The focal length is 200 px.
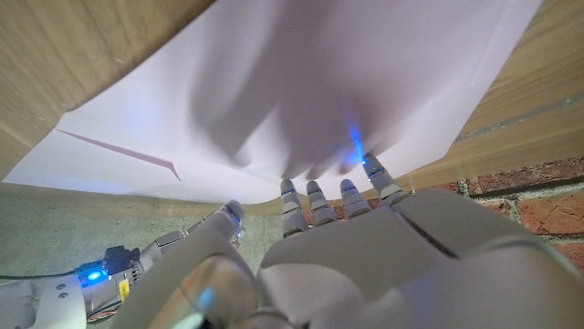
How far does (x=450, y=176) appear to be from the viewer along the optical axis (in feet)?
1.23

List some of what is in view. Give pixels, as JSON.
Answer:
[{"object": "file", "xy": [301, 82]}]

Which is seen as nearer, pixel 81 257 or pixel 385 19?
pixel 385 19

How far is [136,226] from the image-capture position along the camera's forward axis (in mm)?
664

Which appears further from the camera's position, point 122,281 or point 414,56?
point 122,281

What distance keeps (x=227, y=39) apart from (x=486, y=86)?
0.16 m

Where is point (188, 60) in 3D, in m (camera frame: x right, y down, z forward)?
(-0.046, -0.046, 0.094)

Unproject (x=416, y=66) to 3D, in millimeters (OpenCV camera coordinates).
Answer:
(67, -49, 105)

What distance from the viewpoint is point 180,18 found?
7.8cm

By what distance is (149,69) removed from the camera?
97 mm

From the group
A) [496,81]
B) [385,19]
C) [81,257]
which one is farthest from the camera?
[81,257]

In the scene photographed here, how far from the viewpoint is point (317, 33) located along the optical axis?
8.5cm

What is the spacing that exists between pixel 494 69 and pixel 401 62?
5.9cm

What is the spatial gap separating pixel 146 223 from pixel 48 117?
662 mm

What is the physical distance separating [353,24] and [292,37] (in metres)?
0.03

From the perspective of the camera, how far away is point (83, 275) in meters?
0.27

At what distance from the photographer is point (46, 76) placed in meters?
0.10

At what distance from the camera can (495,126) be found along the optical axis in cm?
18.6
